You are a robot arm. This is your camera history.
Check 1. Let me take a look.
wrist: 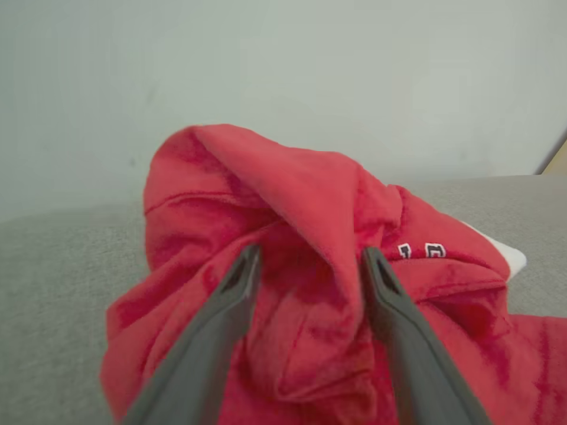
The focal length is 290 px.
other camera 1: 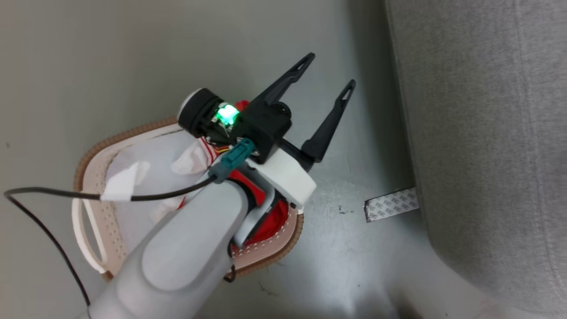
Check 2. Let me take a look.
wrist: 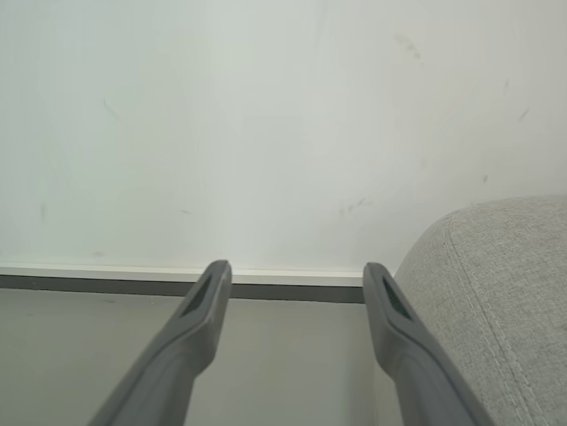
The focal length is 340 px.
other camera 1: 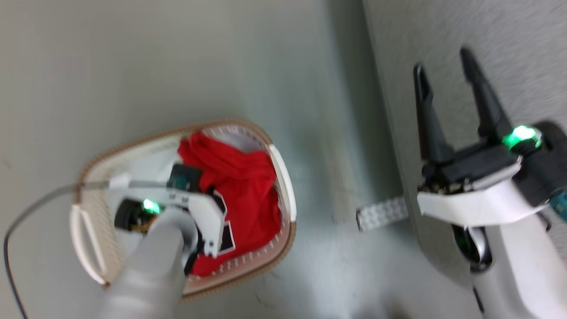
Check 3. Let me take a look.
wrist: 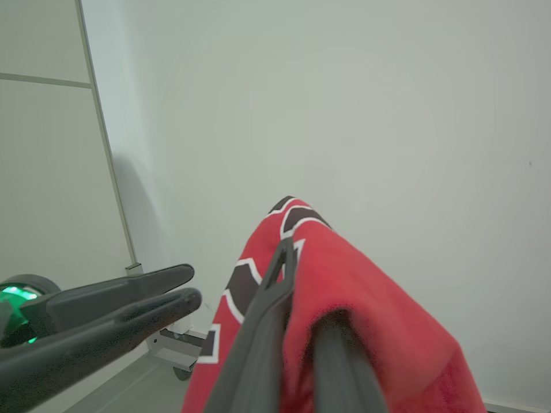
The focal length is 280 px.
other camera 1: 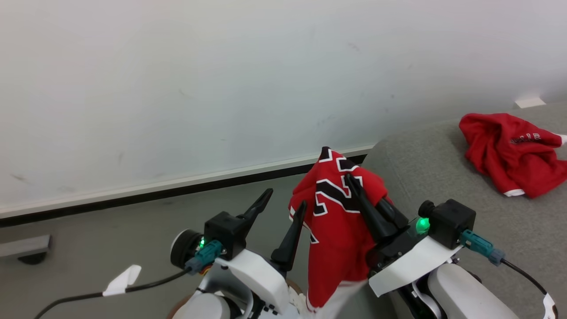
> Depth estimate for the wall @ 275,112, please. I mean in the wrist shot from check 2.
19.4 in.
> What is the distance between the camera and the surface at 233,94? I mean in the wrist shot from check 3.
27.9 in.
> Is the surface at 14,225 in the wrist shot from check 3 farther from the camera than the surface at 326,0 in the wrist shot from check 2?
Yes.
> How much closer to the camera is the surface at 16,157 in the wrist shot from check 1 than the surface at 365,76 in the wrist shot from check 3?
8.7 in.
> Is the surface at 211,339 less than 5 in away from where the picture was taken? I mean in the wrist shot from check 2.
Yes.
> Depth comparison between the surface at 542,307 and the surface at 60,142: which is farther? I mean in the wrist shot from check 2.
The surface at 60,142.
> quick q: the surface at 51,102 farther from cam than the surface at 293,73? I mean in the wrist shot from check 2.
Yes.
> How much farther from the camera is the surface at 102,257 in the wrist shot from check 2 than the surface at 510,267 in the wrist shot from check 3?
7.7 in.
